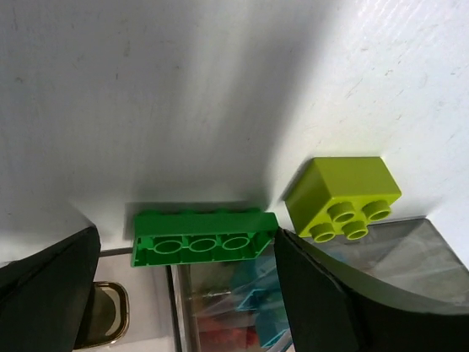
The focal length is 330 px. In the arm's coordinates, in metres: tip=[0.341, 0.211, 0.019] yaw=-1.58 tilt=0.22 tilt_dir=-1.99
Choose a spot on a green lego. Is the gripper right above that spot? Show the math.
Green lego: pixel (203, 236)
Going straight down, the gripper lands at: (185, 229)
Error right in the picture: about 0.007 m
Error up in the picture: about 0.004 m
Picture right, in the arm's axes = (cos(yaw), sin(yaw)) = (cos(-1.58), sin(-1.58)) = (-0.009, -1.000)
Picture up, in the arm's axes = (-sin(yaw), cos(yaw)) = (1.000, -0.009)
Move = error right * picture right + error up * picture up = 0.007 * (-0.009, -1.000) + 0.004 * (1.000, -0.009) = (0.004, -0.007) m
New position = tip + move = (0.341, 0.211) + (0.004, -0.007) = (0.345, 0.204) m
Length of the move = sqrt(0.004^2 + (-0.007)^2) = 0.008 m
Lined up (within 0.02 m)? 0.008 < 0.02, so yes
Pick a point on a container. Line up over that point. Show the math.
Container: pixel (410, 246)
Going straight down, the gripper lands at: (185, 229)
Error right in the picture: about 0.123 m
Error up in the picture: about -0.033 m
Picture right, in the arm's axes = (cos(yaw), sin(yaw)) = (cos(-1.58), sin(-1.58)) = (-0.009, -1.000)
Picture up, in the arm's axes = (-sin(yaw), cos(yaw)) = (1.000, -0.009)
Move = error right * picture right + error up * picture up = 0.123 * (-0.009, -1.000) + (-0.033) * (1.000, -0.009) = (-0.034, -0.123) m
New position = tip + move = (0.341, 0.211) + (-0.034, -0.123) = (0.307, 0.088) m
Length of the move = sqrt((-0.034)^2 + (-0.123)^2) = 0.128 m
Already lined up (within 0.02 m)? 0.128 >= 0.02, so no
